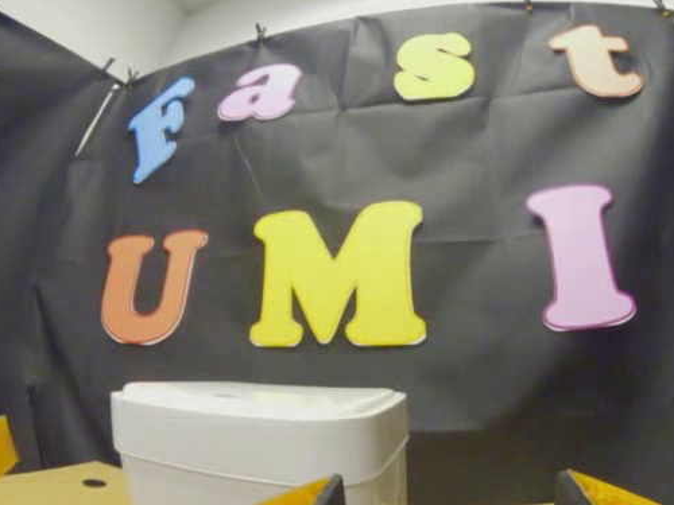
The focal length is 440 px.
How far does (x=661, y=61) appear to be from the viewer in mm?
656

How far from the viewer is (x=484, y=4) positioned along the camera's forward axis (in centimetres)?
95.7

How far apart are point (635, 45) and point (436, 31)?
0.506 m

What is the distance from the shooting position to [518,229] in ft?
2.341

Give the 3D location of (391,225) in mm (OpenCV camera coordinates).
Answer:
(101, -58, 807)

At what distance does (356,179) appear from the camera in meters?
0.876

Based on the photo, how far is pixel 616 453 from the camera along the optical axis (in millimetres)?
531

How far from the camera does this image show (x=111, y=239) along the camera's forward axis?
1061mm

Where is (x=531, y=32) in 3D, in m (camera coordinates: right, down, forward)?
(0.429, -0.637, 0.857)

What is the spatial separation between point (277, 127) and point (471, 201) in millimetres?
523

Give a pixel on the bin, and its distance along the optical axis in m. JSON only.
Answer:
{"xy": [260, 486], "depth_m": 0.213}

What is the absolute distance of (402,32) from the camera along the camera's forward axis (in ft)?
3.353

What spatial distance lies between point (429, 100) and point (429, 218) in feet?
1.115

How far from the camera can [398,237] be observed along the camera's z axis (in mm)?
793

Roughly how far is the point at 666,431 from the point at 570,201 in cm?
50.4

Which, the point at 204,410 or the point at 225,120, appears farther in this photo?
the point at 225,120

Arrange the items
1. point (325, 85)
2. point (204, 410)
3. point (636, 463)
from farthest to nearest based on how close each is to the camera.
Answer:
point (325, 85) → point (636, 463) → point (204, 410)
